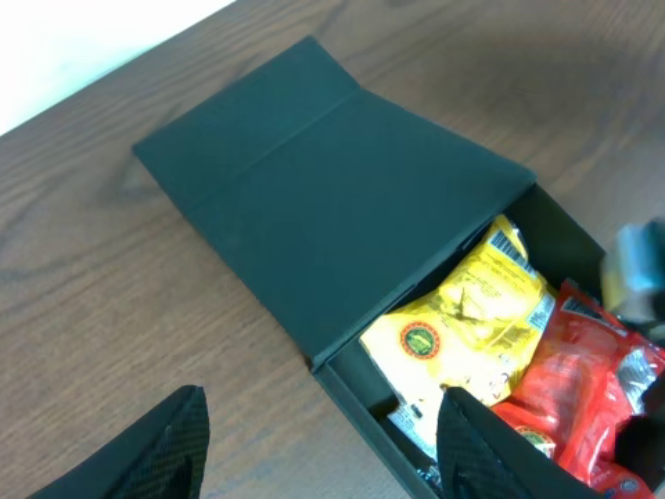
In this photo, the way the packet at (459, 338) must go, left or right, to reach the lid at (333, 191) is left.
Sliding the lid at (333, 191) over to the packet at (459, 338) would move it in the image in this vertical direction: down.
